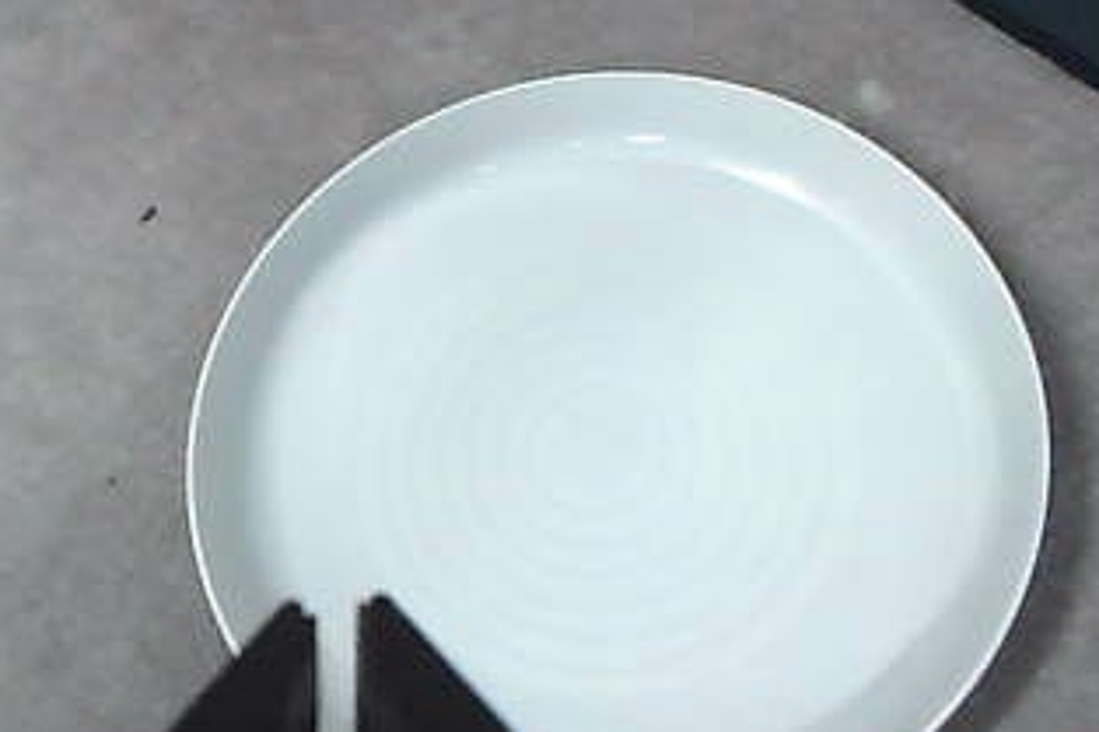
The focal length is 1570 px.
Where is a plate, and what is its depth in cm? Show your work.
Pixel: (624, 373)
Edges: (215, 337), (1030, 566)
Size in pixels = sqrt((1030 - 215)**2 + (566 - 337)**2) = 847 px
True size ~ 18.4 cm
Distance = focal length * true size / size in pixels = 1570 * 18.4 / 847 = 34.1 cm
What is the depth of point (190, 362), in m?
0.399
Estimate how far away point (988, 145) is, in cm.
37.1
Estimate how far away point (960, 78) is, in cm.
38.2
